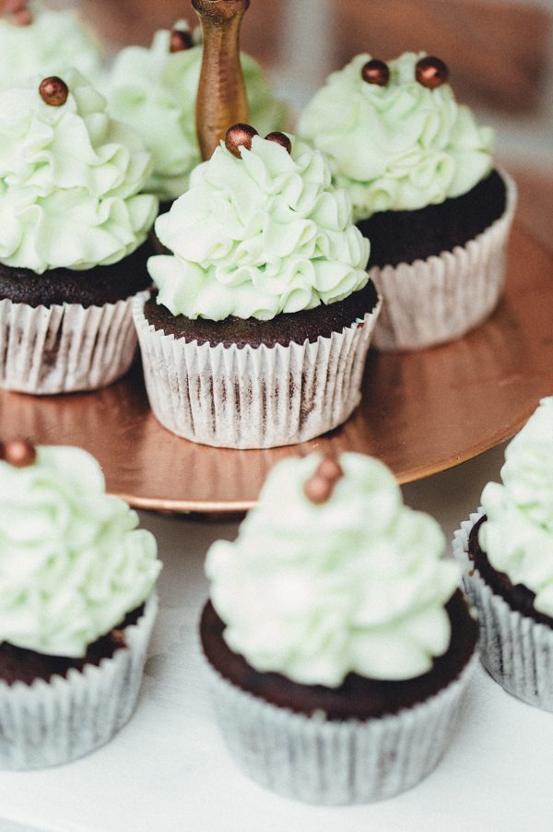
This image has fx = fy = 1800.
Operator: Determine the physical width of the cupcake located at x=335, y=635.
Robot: Just about 2.7 inches.
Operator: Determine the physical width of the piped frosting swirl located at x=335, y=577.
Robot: Just about 2.4 inches.
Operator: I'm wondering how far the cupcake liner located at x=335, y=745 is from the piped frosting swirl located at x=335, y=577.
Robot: It's about 1.8 inches.
